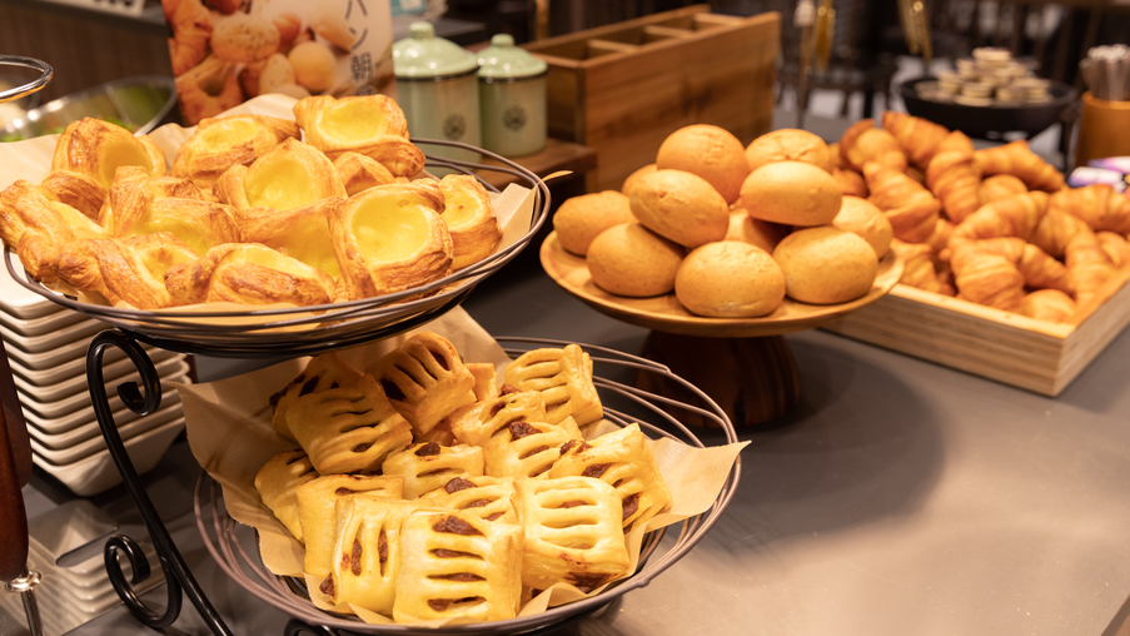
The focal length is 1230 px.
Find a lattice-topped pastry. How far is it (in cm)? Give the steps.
Pixel: (458, 569)
Edge pixels: (401, 571), (521, 566)
Apparent size = sqrt((521 - 401)^2 + (571 - 566)^2) = 120 px
True size ≈ 6.1 cm
Distance from the camera = focal length * true size / apparent size = 1230 * 6.1 / 120 = 62.5 cm
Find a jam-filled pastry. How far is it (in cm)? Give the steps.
Pixel: (248, 278)
Edge pixels: (165, 274), (333, 282)
Apparent size = sqrt((333 - 165)^2 + (282 - 274)^2) = 168 px
True size ≈ 8.5 cm
Distance from the camera = focal length * true size / apparent size = 1230 * 8.5 / 168 = 62.2 cm
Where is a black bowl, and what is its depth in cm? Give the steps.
Pixel: (989, 114)
Edge pixels: (906, 109), (1070, 104)
Apparent size = sqrt((1070 - 906)^2 + (109 - 104)^2) = 164 px
True size ≈ 20.7 cm
Distance from the camera = focal length * true size / apparent size = 1230 * 20.7 / 164 = 155.2 cm
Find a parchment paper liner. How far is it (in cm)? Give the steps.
Pixel: (253, 443)
Edge pixels: (188, 438), (723, 483)
Apparent size = sqrt((723 - 188)^2 + (483 - 438)^2) = 537 px
True size ≈ 32.3 cm
Distance from the camera = focal length * true size / apparent size = 1230 * 32.3 / 537 = 74.0 cm
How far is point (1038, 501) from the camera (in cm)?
90.3
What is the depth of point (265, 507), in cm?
72.4
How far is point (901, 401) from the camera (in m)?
1.03
